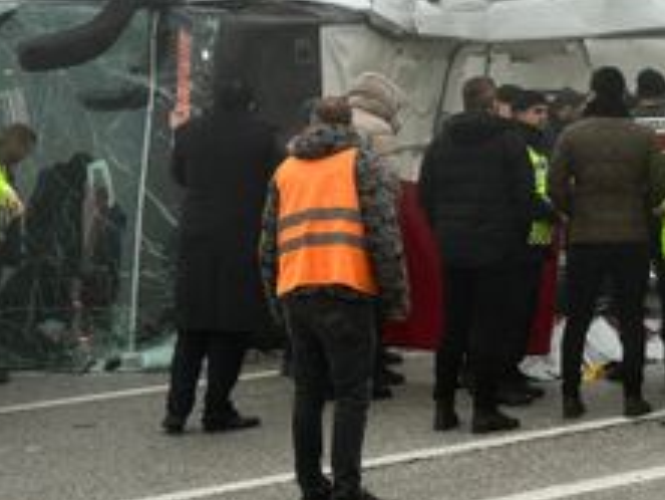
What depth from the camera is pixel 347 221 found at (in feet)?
27.2

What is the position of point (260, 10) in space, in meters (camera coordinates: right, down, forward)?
(-0.47, -1.57, 14.46)

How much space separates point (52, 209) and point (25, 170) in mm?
307

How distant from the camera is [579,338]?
1075cm

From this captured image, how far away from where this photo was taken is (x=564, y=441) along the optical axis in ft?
32.6

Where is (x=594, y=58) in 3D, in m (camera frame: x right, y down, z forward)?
(2.01, -1.47, 16.78)

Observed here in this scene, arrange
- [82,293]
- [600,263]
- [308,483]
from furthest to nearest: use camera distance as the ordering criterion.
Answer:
[82,293], [600,263], [308,483]

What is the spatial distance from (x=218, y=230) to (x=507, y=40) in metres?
4.91

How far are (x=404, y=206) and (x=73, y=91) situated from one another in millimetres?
2780

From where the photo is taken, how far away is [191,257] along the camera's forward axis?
11.4m

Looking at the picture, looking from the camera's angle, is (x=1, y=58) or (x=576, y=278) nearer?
(x=576, y=278)

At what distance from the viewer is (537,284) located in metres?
10.9

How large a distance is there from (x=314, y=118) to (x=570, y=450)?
198 centimetres

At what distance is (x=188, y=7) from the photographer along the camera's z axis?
557 inches

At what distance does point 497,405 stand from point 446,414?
0.47 m

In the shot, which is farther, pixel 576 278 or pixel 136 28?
pixel 136 28

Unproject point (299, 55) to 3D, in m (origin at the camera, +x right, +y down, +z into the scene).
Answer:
(-0.22, -1.28, 14.53)

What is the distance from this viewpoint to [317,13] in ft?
47.9

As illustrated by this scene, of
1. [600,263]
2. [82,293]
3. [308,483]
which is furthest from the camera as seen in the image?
[82,293]

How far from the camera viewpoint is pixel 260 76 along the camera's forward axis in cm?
1437

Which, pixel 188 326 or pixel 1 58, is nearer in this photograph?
pixel 188 326

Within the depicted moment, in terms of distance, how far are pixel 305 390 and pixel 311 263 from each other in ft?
1.64

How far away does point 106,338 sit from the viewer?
14.1m
